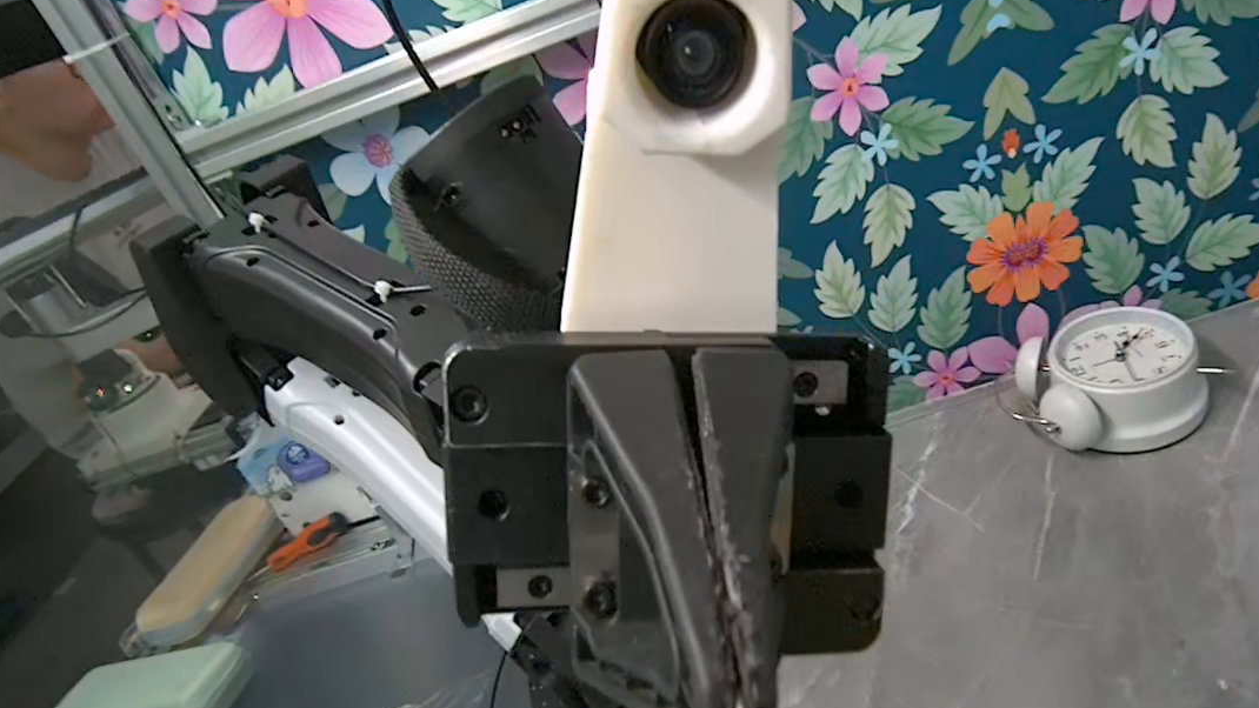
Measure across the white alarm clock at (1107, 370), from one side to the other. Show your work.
True span ≈ 11.9 cm
Opposite edges: (1091, 310), (1130, 452)
Span in the image = √((1130 - 1091)² + (452 - 310)²) = 147 px
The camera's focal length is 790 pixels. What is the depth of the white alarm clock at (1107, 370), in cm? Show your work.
Distance from the camera = focal length · true span / span in the image = 790 · 11.9 / 147 = 64.0 cm
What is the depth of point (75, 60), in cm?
57.3
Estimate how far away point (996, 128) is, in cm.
67.4
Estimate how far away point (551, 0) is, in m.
0.585
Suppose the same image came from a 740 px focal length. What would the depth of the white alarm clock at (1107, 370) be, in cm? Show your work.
Distance from the camera = focal length · true span / span in the image = 740 · 11.9 / 147 = 59.9 cm
